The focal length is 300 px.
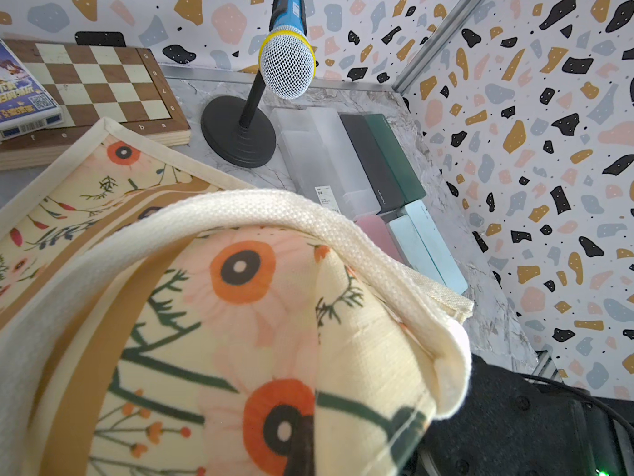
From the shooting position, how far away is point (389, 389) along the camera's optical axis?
0.081 meters

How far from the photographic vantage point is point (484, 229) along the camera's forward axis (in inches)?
29.92

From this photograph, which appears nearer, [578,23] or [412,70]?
[578,23]

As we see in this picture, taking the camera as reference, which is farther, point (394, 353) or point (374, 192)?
point (374, 192)

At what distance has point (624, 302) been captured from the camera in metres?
0.598

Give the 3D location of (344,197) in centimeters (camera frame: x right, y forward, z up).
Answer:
(4.7, 52.3, 6.2)

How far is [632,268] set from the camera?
581 millimetres

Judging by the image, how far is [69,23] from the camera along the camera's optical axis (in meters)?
0.400

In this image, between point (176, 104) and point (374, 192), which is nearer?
point (176, 104)

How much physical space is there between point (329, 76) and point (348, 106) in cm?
8.4

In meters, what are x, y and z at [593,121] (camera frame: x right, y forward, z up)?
(0.530, 0.582, 0.207)

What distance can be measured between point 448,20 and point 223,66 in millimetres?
512

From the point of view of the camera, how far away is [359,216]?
528 millimetres

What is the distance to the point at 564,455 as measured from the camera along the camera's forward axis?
0.377ft

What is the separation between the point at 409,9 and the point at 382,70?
0.138 meters

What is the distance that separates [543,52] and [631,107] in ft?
0.597

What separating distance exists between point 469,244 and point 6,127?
0.779 m

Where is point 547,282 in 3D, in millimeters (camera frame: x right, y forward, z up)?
(537, 686, -97)

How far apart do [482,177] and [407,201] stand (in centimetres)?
27.3

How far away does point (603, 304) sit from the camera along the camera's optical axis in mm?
622

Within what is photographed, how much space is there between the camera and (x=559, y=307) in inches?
26.72

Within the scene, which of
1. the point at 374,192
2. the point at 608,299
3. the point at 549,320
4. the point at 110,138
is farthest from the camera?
the point at 549,320

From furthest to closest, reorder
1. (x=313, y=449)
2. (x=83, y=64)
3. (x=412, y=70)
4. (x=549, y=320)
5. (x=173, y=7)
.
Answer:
1. (x=412, y=70)
2. (x=549, y=320)
3. (x=173, y=7)
4. (x=83, y=64)
5. (x=313, y=449)
